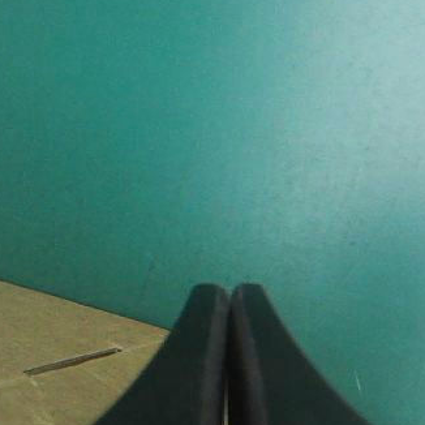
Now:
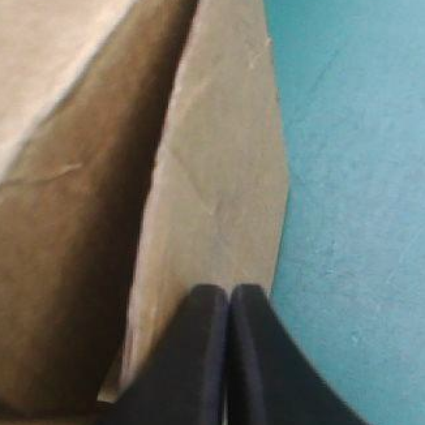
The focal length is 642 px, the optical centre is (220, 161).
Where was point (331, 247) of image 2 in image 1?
hidden
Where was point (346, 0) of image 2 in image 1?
[189, 89]
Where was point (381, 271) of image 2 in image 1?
hidden
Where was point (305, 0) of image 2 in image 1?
[149, 99]
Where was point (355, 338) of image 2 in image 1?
out of view
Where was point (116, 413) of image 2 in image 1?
on the gripper
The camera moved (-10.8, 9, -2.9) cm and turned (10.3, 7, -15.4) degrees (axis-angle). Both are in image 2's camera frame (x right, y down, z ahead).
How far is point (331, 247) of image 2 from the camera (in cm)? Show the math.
Same point in image 1: hidden, so can't triangulate
Depth by eye ≈ 28.3 cm
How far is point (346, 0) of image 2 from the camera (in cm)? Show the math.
Same point in image 1: (189, 89)
Lens distortion: small
With the camera's turn undone = (189, 89) rotated by (-10.3, -7, 15.4) degrees = (116, 187)
Shift in x = 116 - 346 = -230 px
Pixels from centre = 116 - 220 = -104 px
Depth = (focal length * move right - pixels from centre * move ahead) / shift = (642 * (-10.8) - (-104) * (-2.9)) / (-230) = (-6933.6 - 301.6) / (-230) = -7235.2 / (-230) = 31.5 cm
